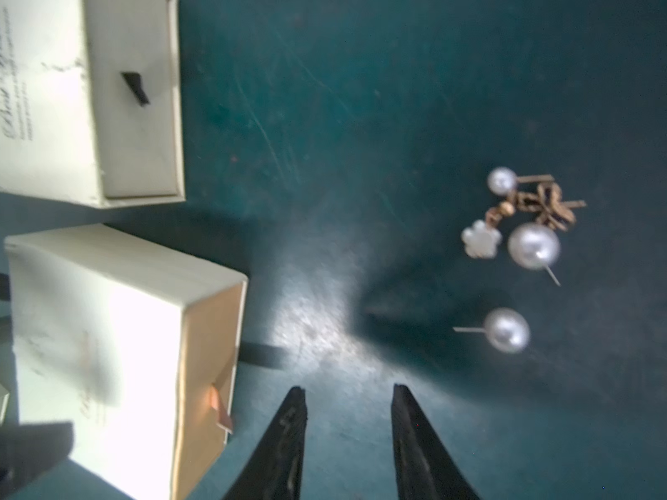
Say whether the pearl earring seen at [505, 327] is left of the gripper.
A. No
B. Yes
A. No
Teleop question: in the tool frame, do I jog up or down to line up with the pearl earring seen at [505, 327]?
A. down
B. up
B. up
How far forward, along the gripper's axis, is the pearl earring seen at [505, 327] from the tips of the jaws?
1.3cm.
